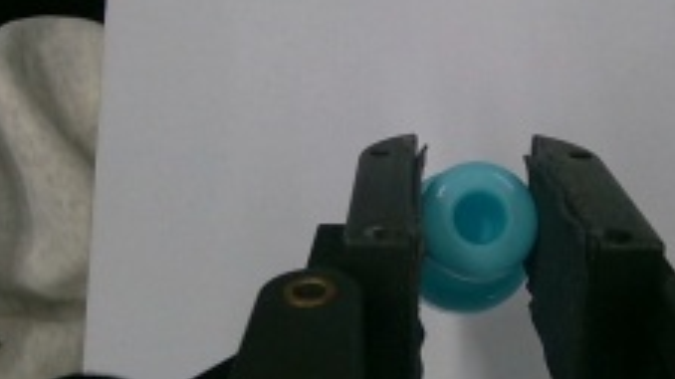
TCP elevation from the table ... 6 cm.
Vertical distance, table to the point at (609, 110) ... 0 cm.
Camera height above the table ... 17 cm.
